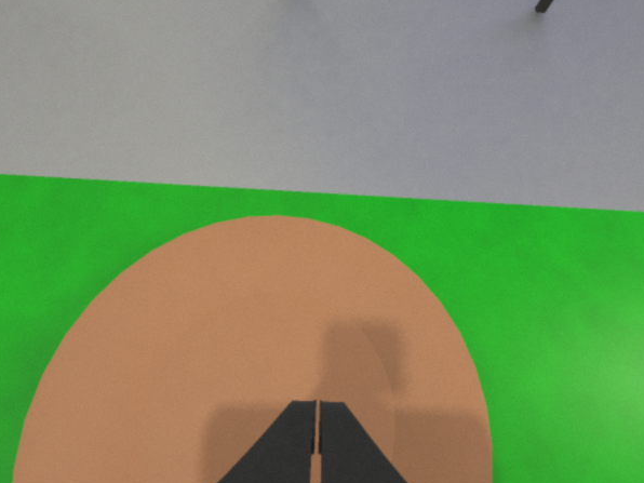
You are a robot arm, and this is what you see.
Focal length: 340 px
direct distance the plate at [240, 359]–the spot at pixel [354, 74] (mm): 1470
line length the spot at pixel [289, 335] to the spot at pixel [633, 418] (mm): 244
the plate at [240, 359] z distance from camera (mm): 215
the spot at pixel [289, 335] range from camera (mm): 225
